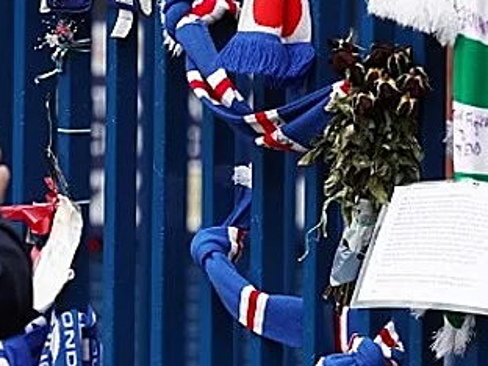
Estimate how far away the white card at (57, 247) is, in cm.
896.1
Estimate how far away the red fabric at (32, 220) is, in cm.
909.4
